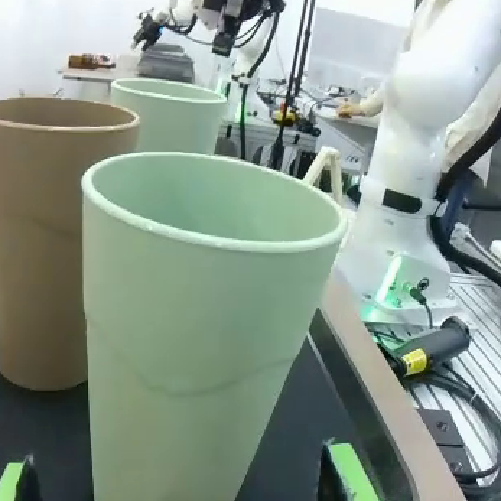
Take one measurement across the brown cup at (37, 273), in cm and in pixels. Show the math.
Actual size ≈ 17.0 cm
Opposite edges: (23, 385), (59, 99)
Size in pixels = √((59 - 23)² + (385 - 99)²) = 288 px
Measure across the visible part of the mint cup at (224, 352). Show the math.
Actual size ≈ 7.0 cm
Opposite edges: (89, 354), (298, 351)
Size in pixels = √((298 - 89)² + (354 - 351)²) = 209 px
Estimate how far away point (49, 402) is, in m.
0.29
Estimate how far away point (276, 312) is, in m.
0.15
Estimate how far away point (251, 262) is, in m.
0.13
